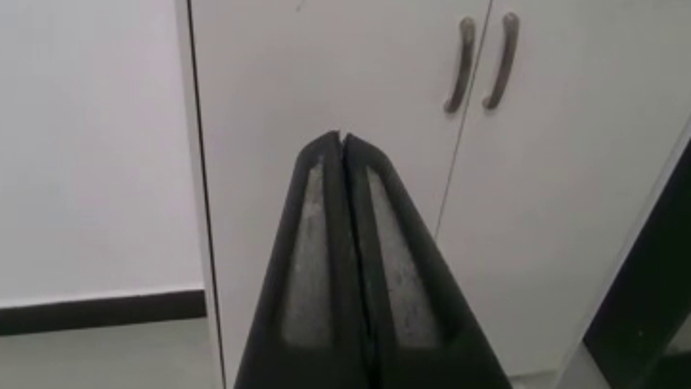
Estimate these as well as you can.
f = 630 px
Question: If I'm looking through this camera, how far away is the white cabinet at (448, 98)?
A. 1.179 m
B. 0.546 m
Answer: B

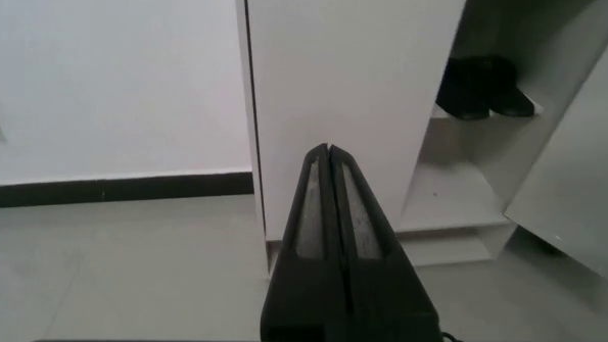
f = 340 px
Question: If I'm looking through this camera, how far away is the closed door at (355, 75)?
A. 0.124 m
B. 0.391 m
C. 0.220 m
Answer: B

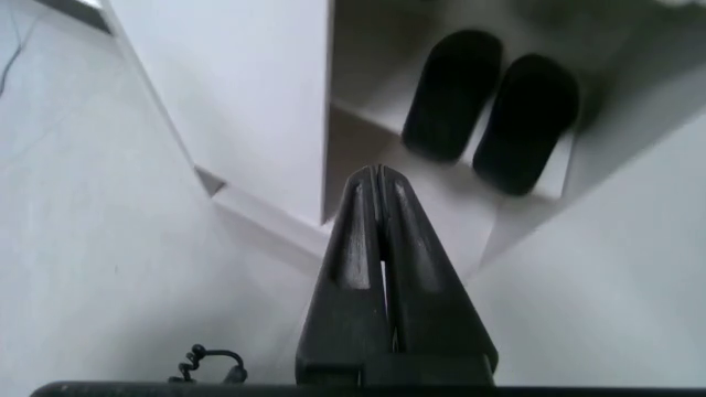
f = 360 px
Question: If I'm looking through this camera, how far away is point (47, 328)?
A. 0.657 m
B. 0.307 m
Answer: A

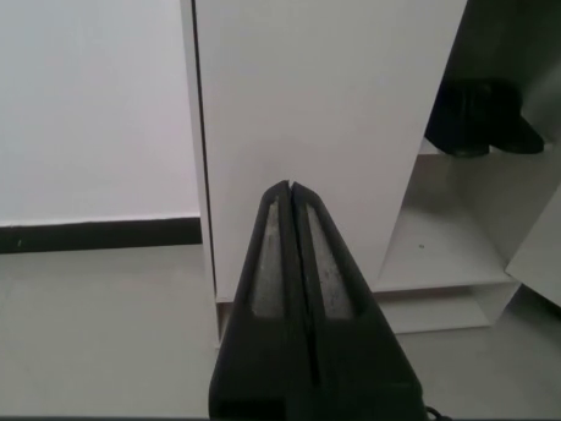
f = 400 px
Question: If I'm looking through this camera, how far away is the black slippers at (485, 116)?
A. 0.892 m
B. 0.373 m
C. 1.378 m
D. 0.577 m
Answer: D

